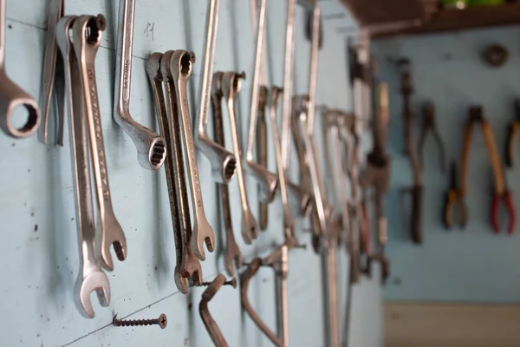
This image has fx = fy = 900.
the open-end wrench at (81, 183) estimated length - 19 centimeters
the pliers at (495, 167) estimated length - 23 centimeters
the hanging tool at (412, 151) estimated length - 33 centimeters
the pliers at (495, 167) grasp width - 7 centimeters
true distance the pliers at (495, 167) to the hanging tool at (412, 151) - 15 centimeters
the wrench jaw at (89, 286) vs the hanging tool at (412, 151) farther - The hanging tool
